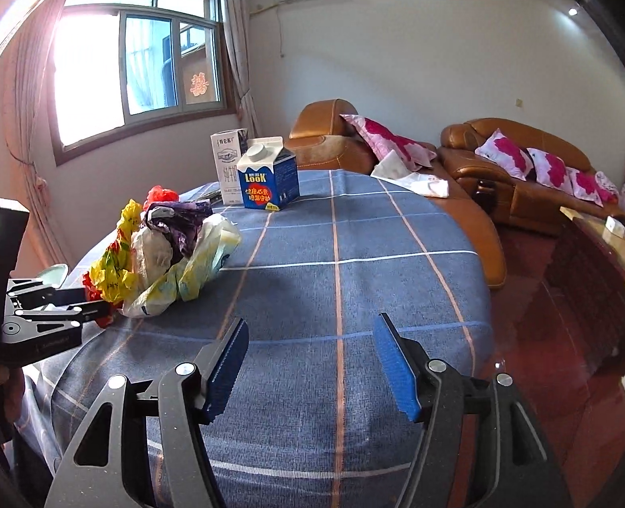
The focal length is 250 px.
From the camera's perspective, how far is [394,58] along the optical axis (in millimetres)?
1709

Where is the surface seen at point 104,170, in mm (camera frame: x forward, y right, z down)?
(958, -1160, -476)

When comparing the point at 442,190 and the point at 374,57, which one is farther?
the point at 374,57

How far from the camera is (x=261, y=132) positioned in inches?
93.85

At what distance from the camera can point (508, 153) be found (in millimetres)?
1377

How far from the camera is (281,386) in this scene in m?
0.121

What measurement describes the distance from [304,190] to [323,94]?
222.6 cm

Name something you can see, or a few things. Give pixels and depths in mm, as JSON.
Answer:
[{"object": "blue checked tablecloth", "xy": [352, 275], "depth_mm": 210}]

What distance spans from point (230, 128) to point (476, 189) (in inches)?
84.17

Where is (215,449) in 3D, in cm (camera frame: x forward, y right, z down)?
(8.6, -4.7, 9.6)

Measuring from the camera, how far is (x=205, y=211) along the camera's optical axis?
20.7cm

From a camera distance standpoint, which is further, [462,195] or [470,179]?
[470,179]

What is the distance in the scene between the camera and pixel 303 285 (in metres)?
0.207

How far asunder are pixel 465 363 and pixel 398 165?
4.068 ft

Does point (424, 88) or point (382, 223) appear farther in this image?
point (424, 88)

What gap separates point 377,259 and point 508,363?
91.3 cm

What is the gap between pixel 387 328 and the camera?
0.096 meters

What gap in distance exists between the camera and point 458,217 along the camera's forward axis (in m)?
0.768
